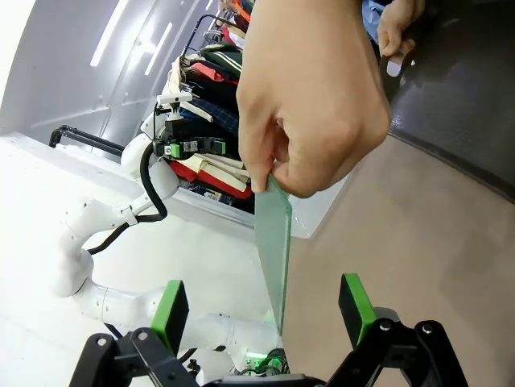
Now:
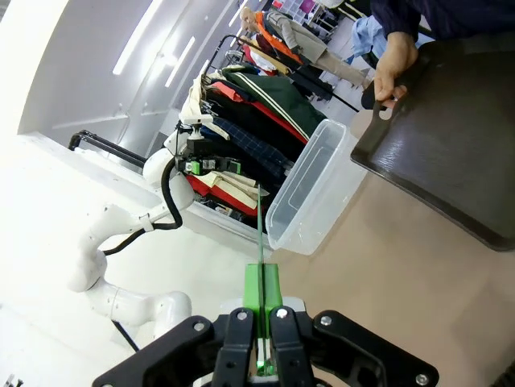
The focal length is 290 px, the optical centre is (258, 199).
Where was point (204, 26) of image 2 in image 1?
[181, 10]
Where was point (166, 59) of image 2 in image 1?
[144, 46]
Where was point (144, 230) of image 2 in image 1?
[128, 224]
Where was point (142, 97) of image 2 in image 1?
[121, 87]
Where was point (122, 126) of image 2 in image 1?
[104, 118]
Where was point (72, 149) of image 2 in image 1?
[53, 146]
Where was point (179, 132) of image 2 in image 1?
[156, 114]
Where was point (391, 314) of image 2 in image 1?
[409, 301]
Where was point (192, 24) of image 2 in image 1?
[168, 9]
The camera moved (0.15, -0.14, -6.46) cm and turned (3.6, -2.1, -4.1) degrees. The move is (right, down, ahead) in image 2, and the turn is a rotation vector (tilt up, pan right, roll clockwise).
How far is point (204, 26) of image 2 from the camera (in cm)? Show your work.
Match in image 1: (181, 10)
Lens distortion: too large to triangulate
Estimated depth ≈ 489.0 cm
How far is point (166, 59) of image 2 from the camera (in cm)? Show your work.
Match in image 1: (144, 46)
Lens distortion: too large to triangulate
Estimated depth ≈ 406.6 cm
